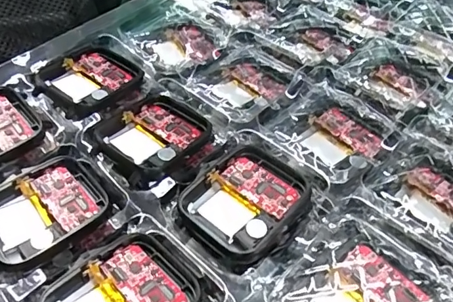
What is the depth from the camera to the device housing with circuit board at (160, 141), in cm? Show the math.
Opposite edges: (117, 169), (187, 105)
Actual span parallel to the image plane ≈ 4.1 cm
Span in pixels = √((187 − 117)² + (169 − 105)²) = 95 px
Focal length ≈ 450 px
Depth = focal length × actual span / span in pixels = 450 × 4.1 / 95 = 19.4 cm
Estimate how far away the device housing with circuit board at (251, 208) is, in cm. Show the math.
Opposite edges: (287, 164), (208, 251)
Actual span parallel to the image plane ≈ 4.4 cm
Span in pixels = √((287 − 208)² + (251 − 164)²) = 118 px
Depth = focal length × actual span / span in pixels = 450 × 4.4 / 118 = 16.8 cm
